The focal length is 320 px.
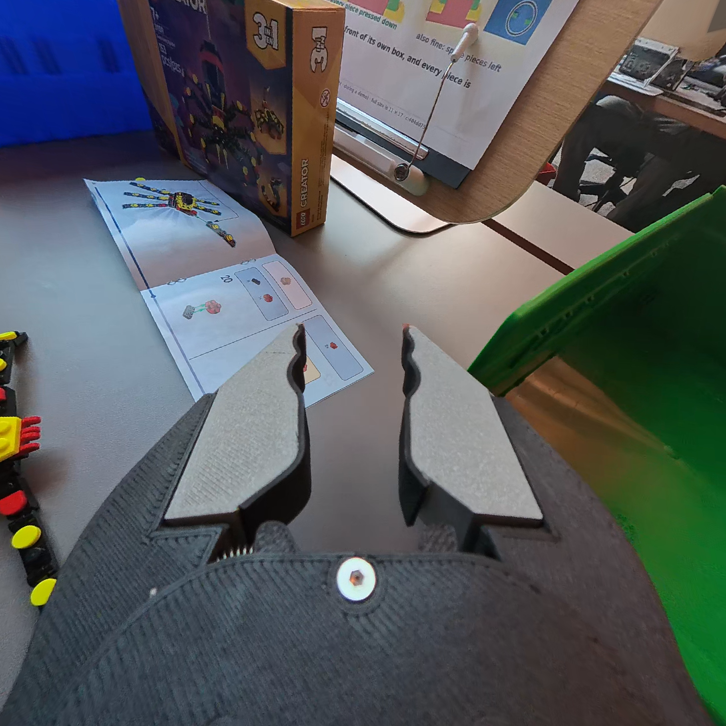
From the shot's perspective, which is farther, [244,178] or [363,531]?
[244,178]

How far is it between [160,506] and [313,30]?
0.25 metres

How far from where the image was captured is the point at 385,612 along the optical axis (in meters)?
0.05

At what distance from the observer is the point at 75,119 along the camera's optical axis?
0.966ft

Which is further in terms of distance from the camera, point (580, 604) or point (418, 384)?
point (418, 384)

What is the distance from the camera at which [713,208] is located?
0.786 feet

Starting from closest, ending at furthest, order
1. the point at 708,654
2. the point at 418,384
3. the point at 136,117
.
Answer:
the point at 418,384 → the point at 708,654 → the point at 136,117

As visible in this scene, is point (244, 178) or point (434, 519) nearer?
point (434, 519)

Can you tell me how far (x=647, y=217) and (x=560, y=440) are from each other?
208.7 cm

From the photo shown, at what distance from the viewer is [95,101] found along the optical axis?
0.29 metres

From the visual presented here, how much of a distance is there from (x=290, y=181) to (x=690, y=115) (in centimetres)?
142.6

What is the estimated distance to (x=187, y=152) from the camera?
29.8cm

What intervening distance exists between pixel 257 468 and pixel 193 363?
0.475ft

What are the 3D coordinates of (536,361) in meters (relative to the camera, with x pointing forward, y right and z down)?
(0.204, 0.108, -0.001)

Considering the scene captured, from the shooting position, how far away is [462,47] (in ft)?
0.67

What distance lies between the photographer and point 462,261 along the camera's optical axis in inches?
12.07

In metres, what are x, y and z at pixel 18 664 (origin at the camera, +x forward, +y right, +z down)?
(0.112, -0.121, 0.106)

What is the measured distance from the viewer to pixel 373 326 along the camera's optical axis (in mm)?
236

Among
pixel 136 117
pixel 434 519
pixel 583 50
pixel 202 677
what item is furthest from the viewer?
pixel 136 117

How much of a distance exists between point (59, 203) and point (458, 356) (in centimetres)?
33.6

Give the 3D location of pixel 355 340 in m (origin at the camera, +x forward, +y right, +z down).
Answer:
(0.225, -0.006, -0.015)

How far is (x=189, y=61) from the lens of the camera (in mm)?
230
